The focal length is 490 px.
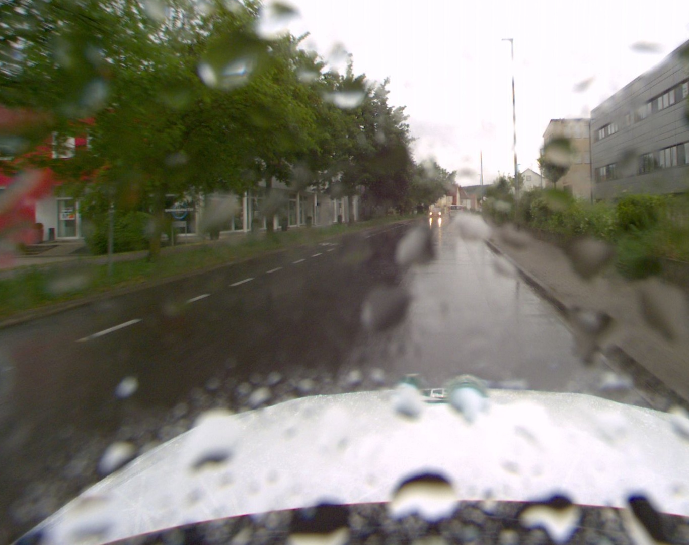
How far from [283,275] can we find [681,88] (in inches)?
405

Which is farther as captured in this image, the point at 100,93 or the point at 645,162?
the point at 645,162

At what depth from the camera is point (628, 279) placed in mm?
8131

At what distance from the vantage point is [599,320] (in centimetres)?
561

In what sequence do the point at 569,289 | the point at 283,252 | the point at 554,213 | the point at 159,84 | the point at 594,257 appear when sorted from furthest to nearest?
the point at 283,252 > the point at 554,213 > the point at 594,257 > the point at 159,84 > the point at 569,289

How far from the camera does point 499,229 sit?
28079mm

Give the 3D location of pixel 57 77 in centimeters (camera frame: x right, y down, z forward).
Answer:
(-478, -336, 906)

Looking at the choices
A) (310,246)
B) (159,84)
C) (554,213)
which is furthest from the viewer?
(310,246)

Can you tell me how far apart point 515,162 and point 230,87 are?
17577 millimetres

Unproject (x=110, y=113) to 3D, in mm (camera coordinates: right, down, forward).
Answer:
(-4116, -2917, 9522)

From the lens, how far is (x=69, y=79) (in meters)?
8.73

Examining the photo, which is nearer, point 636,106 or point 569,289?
point 569,289

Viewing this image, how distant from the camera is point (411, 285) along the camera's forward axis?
31.5 ft

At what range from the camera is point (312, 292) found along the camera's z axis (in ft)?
30.2

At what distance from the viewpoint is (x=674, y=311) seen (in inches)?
222

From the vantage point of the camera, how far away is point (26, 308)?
8.17 meters

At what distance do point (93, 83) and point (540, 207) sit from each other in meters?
15.7

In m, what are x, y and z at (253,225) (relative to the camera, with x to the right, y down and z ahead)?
(-5.32, -3.06, 32.10)

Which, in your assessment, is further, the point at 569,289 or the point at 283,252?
the point at 283,252

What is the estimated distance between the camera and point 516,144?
2362 centimetres

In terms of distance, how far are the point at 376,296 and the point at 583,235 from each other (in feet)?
22.4

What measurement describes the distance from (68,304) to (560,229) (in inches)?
501

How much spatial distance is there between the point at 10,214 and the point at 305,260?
2212 cm
